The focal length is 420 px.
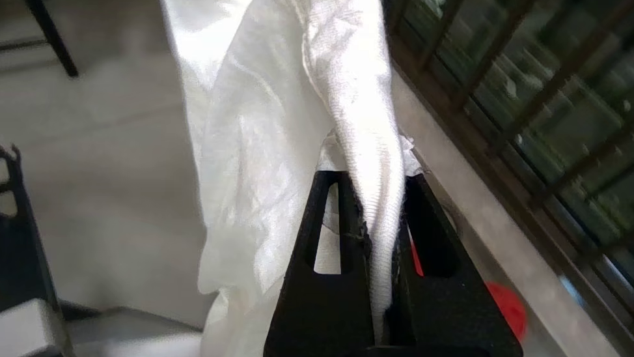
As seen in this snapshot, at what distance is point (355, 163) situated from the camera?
0.309 feet

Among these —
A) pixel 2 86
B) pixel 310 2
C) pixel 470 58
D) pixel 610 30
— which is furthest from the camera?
pixel 2 86

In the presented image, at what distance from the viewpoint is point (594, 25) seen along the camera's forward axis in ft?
2.040

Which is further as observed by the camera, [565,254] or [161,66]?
[161,66]

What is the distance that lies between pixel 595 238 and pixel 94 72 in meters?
1.334

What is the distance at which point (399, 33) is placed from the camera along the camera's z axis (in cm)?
99.4

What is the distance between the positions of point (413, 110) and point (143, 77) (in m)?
0.817

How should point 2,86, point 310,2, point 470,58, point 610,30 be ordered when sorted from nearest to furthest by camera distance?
1. point 310,2
2. point 610,30
3. point 470,58
4. point 2,86

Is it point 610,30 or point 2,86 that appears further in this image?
point 2,86

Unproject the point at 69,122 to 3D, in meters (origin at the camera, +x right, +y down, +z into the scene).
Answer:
(-0.675, -0.154, 1.155)

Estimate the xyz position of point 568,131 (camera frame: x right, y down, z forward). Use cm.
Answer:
(43.8, -8.1, 71.3)

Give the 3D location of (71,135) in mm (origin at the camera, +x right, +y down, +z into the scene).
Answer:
(-655, -115, 1132)

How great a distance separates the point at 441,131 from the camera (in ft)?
3.059

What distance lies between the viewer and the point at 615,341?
27.69 inches

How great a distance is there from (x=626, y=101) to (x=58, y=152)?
124.0 centimetres

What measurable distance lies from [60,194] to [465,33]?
3.284ft

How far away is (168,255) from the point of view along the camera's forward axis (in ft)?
3.201

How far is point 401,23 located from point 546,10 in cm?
36.3

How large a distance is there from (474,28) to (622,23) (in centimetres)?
26.4

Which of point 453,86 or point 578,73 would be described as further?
point 453,86

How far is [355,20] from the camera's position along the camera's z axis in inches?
4.04

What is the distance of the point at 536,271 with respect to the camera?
0.753m

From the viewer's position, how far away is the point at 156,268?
37.63 inches
